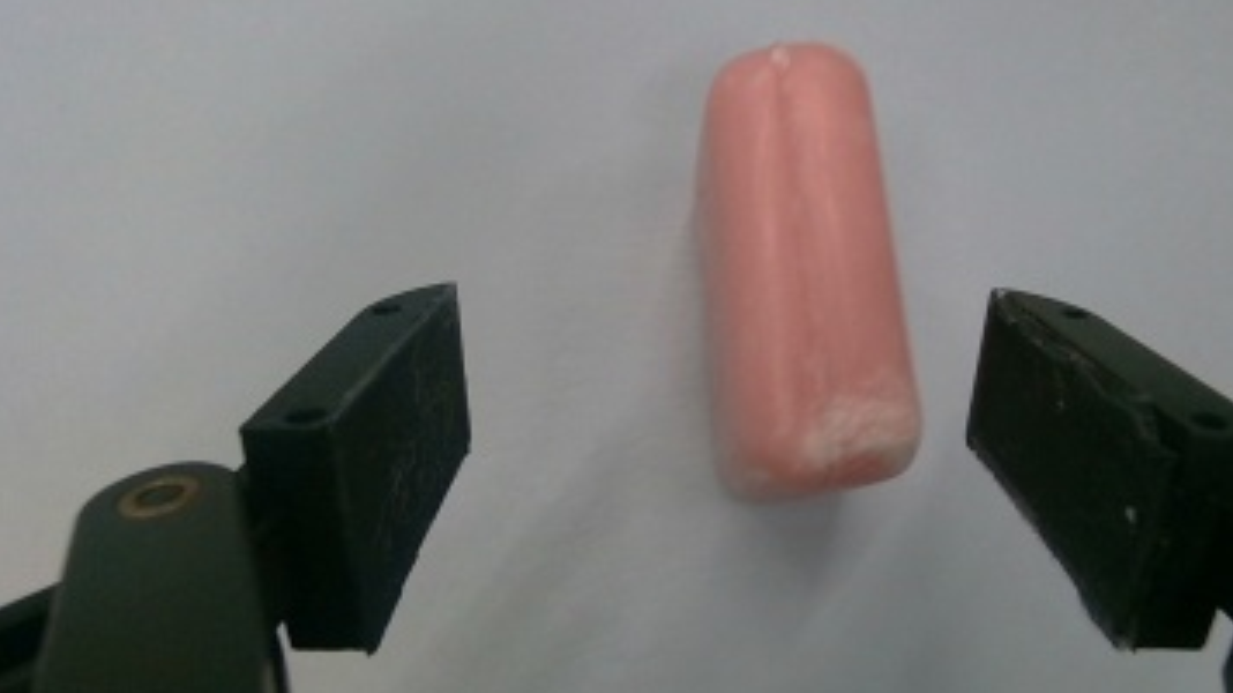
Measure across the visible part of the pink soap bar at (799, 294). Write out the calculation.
Actual size ~ 7.6 cm
Edge pixels: (765, 51), (827, 490)
Size in the image = sqrt((827 - 765)**2 + (490 - 51)**2) = 443 px
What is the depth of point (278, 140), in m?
0.18
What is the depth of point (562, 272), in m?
0.18
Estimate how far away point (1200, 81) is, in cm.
19.5
